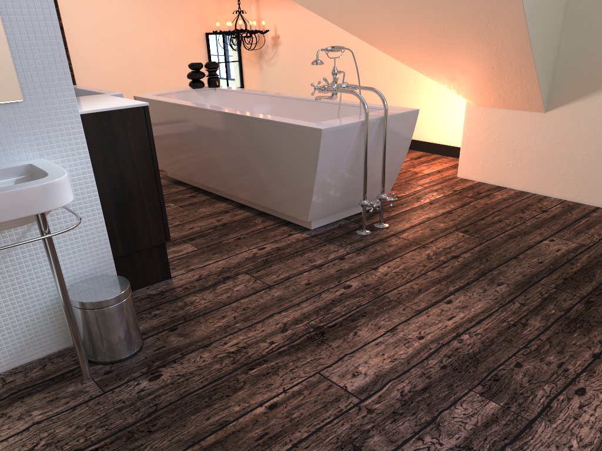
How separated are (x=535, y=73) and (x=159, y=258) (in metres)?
2.49

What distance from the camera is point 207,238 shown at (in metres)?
3.05

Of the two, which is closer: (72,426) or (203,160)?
(72,426)

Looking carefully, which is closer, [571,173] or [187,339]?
[187,339]

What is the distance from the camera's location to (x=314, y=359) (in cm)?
195

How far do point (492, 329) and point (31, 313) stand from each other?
1.77 meters

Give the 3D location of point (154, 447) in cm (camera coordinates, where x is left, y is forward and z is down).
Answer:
(44, 158, 61)

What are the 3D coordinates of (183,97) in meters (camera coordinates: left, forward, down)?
(0.97, 4.29, -1.23)

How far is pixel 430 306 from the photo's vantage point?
2268mm

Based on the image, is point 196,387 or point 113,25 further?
point 113,25

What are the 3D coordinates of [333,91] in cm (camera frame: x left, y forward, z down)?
(-18, 287, -85)

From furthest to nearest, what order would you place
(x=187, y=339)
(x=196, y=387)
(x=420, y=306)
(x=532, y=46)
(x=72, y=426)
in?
(x=532, y=46) > (x=420, y=306) > (x=187, y=339) > (x=196, y=387) > (x=72, y=426)

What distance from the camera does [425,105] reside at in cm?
472

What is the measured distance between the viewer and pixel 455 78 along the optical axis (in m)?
3.66

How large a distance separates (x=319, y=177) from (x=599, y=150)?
1836mm

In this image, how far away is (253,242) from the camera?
9.74ft

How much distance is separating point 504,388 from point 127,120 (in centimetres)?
178

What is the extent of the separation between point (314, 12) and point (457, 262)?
2380mm

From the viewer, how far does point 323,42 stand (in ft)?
17.8

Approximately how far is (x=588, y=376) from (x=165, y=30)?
516cm

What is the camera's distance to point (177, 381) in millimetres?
1853

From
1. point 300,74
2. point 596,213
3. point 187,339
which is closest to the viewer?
point 187,339

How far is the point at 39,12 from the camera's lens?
1632 mm
